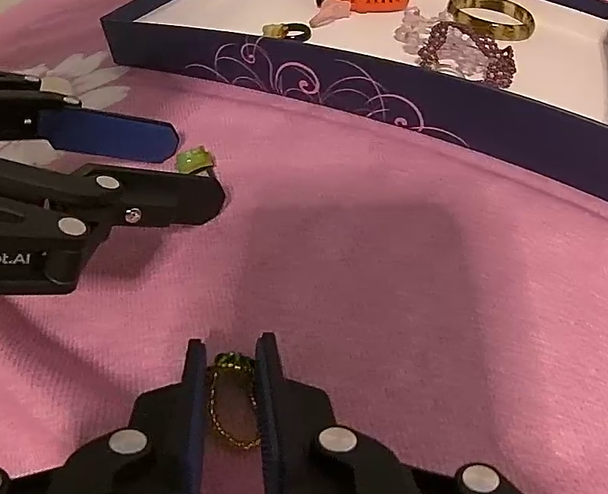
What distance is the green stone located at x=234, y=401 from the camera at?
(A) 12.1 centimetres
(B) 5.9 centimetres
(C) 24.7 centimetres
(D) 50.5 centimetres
A
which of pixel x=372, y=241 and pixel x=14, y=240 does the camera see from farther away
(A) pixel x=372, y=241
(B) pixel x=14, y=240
A
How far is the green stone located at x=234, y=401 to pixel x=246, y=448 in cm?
1.4 centimetres.
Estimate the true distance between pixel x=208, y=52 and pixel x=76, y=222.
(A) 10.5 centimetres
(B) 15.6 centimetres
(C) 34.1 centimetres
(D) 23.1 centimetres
B
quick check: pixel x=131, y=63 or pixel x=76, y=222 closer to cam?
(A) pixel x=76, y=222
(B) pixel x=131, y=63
A
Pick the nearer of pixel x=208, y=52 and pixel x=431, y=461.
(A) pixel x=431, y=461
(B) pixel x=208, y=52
A
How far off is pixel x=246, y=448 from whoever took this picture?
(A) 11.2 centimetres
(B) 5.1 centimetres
A
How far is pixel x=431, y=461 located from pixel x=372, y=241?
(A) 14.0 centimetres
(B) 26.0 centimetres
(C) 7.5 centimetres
C
